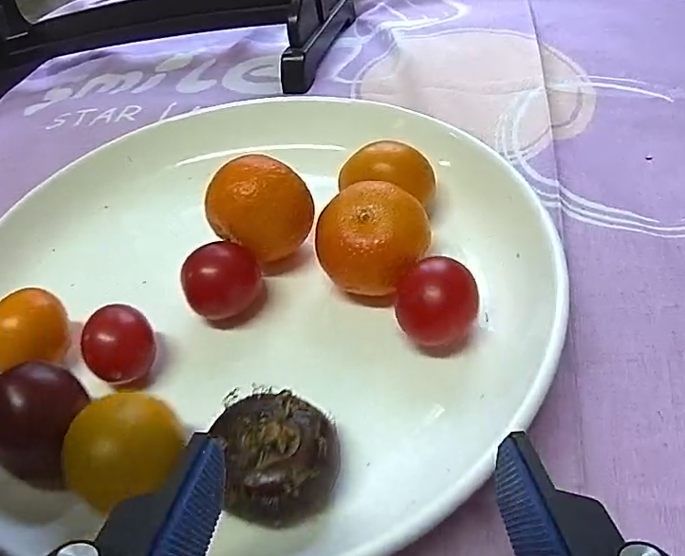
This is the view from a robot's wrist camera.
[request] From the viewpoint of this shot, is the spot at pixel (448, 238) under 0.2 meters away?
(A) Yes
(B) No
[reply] B
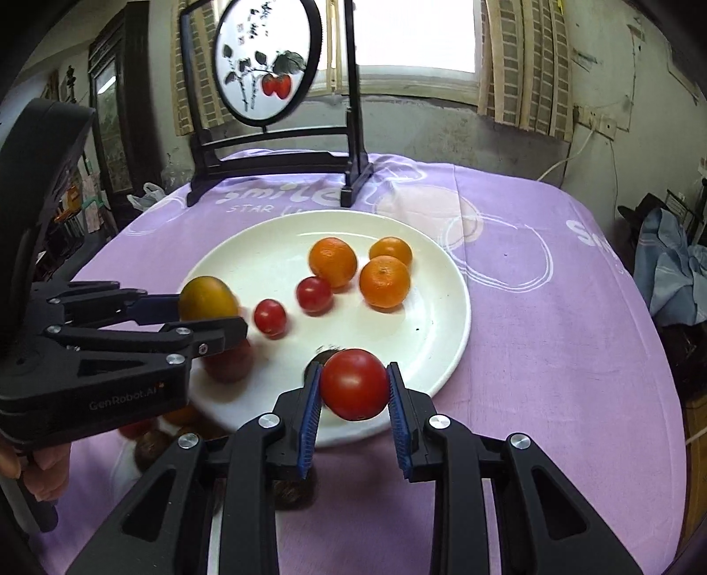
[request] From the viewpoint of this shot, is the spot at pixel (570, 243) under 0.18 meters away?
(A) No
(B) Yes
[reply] A
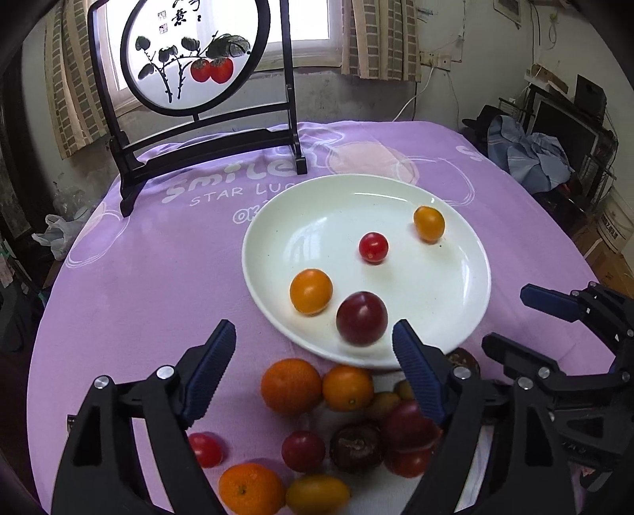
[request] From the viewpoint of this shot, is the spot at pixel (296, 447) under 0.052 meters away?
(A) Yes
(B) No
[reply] B
